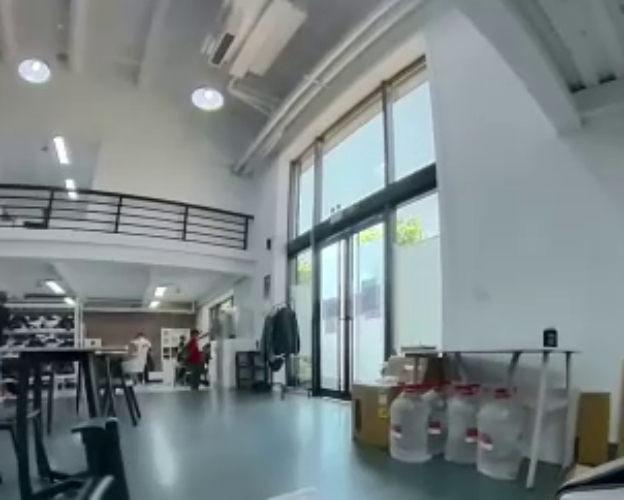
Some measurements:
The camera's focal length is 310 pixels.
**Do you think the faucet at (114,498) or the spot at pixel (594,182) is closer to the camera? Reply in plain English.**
Going with the faucet at (114,498).

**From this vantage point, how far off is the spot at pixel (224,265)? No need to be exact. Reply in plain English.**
Close to 6.1 m.

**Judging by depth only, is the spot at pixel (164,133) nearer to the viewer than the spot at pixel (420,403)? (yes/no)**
No.

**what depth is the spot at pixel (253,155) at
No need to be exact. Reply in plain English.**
The camera is 6.3 m from the spot at pixel (253,155).

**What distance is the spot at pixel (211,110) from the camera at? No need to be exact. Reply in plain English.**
6.3 m.

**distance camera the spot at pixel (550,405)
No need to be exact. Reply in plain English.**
1.2 m from the camera.

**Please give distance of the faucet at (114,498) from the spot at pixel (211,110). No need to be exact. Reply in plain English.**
Around 7.0 m.

